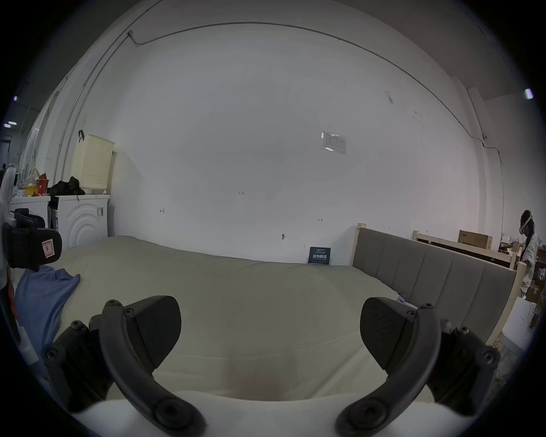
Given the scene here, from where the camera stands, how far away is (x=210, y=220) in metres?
1.124

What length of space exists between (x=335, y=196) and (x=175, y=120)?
147.0 centimetres

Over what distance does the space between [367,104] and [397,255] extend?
1.417m

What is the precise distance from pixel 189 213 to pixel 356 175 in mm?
1349

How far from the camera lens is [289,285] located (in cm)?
76.2

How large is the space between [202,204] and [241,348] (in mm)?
995

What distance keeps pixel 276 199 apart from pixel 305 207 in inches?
8.89

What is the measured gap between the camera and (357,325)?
445mm

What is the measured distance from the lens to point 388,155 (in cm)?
120.1

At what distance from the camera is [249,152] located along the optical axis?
3.637 feet

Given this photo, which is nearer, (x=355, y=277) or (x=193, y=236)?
(x=355, y=277)

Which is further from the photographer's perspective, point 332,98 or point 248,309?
point 332,98

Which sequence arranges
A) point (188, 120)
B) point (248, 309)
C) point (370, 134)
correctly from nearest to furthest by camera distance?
point (248, 309)
point (188, 120)
point (370, 134)

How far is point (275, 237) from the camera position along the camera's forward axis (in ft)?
3.846

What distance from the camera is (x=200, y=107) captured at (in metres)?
1.039

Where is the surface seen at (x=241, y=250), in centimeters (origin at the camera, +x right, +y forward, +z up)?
(-22.9, 115.9, -23.4)

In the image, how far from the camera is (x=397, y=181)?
122.7cm

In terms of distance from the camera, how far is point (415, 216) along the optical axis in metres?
1.280

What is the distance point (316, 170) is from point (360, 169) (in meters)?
0.406

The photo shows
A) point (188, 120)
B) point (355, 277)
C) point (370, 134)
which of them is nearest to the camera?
point (355, 277)

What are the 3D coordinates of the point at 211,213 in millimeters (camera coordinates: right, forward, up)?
(-446, 1121, 40)

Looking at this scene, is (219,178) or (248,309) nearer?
(248,309)

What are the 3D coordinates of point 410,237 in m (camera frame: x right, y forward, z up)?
(1.451, 1.292, -0.198)
